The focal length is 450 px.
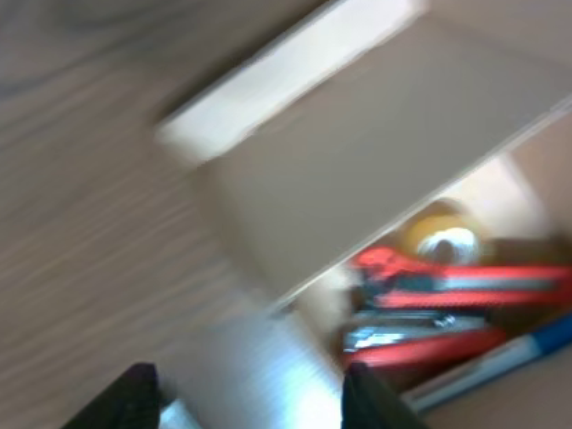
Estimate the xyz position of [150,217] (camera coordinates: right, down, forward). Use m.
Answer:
(-0.097, 0.002, 0.315)

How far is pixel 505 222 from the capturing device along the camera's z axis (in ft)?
1.086

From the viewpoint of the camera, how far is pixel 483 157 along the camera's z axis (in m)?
0.231

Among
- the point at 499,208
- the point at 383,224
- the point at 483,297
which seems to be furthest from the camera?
the point at 499,208

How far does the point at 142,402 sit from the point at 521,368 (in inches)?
11.25

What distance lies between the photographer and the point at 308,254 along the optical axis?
0.232 metres

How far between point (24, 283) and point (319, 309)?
0.216 m

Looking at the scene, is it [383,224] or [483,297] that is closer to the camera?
[383,224]

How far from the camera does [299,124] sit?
0.978ft

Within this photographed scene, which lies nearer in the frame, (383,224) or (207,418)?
(383,224)

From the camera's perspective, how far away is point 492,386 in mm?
300

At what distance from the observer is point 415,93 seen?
275 millimetres

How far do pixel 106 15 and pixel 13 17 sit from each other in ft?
0.224

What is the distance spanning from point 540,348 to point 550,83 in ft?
0.534

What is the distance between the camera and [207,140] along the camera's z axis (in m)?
0.306

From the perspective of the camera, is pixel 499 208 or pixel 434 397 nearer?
pixel 434 397

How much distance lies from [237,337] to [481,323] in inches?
6.59

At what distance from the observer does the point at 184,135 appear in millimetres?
299

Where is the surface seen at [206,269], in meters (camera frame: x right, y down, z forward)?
(-0.058, 0.040, 0.318)

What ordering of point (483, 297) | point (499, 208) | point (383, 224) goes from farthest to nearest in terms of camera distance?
point (499, 208) > point (483, 297) > point (383, 224)

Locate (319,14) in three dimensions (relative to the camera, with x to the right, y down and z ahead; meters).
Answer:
(0.021, -0.129, 0.296)

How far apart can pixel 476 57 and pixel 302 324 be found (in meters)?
0.203

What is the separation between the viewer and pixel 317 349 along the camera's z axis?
0.323 metres
